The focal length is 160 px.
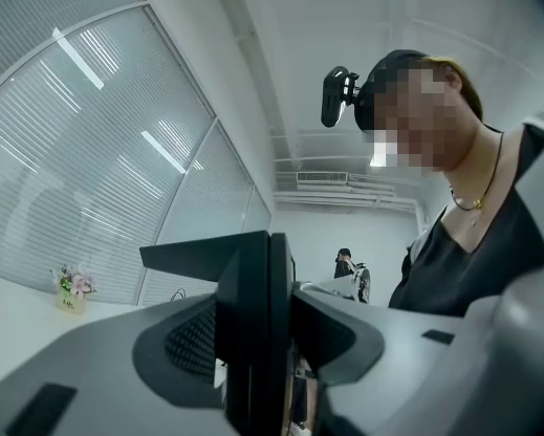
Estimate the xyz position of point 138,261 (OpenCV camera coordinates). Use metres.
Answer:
(-0.743, 0.255, 0.699)

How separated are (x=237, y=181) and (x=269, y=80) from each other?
4.968 feet

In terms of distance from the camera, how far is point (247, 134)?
1804mm

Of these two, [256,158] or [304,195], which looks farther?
[304,195]

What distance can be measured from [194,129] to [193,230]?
785 millimetres

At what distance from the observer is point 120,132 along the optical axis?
0.512 meters

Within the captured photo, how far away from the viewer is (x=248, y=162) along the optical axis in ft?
6.252

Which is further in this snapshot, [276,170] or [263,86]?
[276,170]

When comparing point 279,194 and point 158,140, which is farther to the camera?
point 279,194

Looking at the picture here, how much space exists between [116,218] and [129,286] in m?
0.388

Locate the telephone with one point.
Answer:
(256, 343)

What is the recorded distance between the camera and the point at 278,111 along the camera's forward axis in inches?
85.45

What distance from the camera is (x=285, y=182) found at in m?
3.340

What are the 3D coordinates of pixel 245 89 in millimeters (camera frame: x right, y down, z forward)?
(-293, -1607, 1618)

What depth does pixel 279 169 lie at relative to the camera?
321.9 cm

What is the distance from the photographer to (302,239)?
3006 millimetres

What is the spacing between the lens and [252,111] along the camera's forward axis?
1.849m

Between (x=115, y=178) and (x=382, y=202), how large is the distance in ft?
11.581
